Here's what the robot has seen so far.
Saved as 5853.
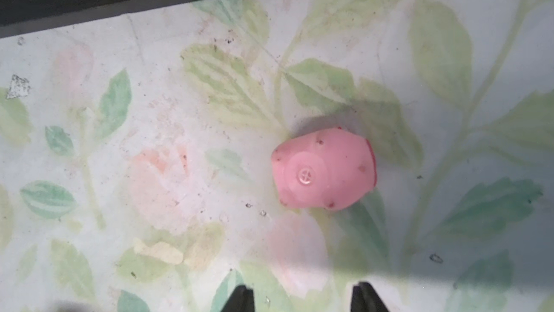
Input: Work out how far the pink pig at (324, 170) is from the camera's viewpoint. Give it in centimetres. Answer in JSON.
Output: {"result_cm": 11.3}
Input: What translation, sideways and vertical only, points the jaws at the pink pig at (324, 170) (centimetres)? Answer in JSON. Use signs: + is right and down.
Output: {"right_cm": 1.1, "down_cm": -2.4}
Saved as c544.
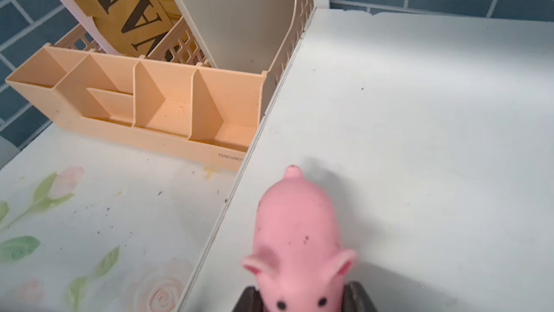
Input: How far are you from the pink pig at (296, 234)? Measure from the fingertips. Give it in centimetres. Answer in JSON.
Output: {"result_cm": 2.7}
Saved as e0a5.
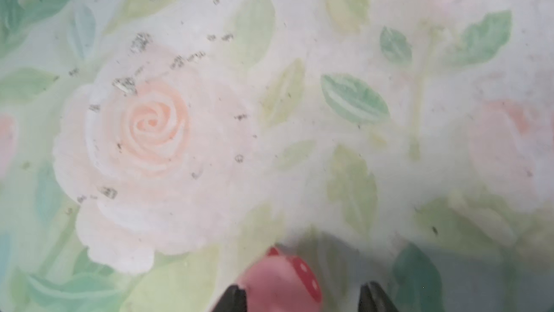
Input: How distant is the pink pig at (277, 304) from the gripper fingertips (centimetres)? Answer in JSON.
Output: {"result_cm": 1.4}
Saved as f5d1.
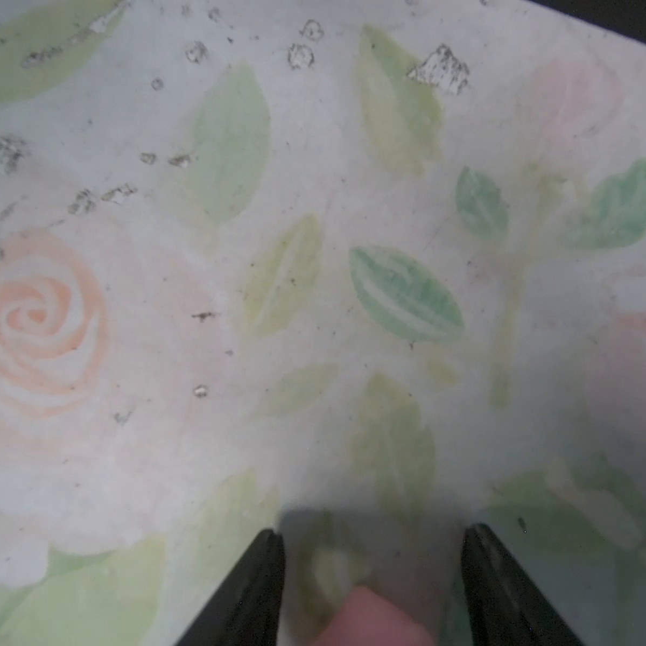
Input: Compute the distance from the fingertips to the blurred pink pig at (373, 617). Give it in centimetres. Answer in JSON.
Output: {"result_cm": 1.9}
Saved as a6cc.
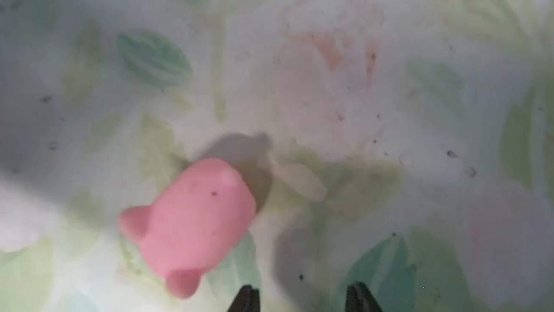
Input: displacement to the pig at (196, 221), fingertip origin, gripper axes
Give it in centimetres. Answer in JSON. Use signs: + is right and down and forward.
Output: {"right_cm": -3.3, "down_cm": -2.1, "forward_cm": 0.9}
